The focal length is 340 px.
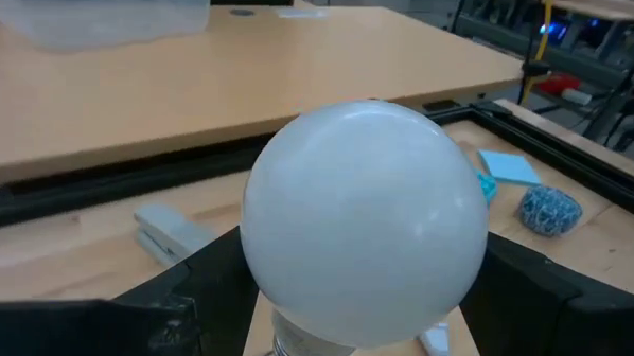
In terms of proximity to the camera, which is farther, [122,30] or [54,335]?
[122,30]

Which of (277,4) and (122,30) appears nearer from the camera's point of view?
(122,30)

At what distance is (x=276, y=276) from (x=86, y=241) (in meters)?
0.312

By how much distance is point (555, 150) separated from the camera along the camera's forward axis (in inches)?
22.09

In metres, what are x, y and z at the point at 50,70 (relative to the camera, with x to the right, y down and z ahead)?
(-0.428, -0.173, 0.553)

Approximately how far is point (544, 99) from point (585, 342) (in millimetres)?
2880

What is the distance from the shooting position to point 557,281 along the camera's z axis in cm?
6.5

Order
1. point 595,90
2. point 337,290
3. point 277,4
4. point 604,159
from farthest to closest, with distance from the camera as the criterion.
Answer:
point 595,90 > point 277,4 > point 604,159 > point 337,290

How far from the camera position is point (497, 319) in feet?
0.249

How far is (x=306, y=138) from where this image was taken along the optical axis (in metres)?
0.076

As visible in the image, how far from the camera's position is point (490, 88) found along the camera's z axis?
2.682 feet

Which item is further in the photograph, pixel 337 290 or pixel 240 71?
pixel 240 71

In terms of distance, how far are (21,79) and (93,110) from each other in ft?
0.479

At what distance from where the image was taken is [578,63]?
203.6 centimetres

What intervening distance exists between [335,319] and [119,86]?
595 mm

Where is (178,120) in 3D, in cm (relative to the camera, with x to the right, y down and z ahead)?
(-19.5, -8.1, 48.6)

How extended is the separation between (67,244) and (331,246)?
0.329m

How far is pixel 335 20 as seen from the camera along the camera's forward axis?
113.8 cm

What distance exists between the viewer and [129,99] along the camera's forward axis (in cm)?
51.4

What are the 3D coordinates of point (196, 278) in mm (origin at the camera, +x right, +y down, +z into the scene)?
(-23, 19, 67)

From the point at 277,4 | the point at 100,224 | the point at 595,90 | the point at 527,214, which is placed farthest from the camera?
the point at 595,90

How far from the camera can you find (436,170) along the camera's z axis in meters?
0.072
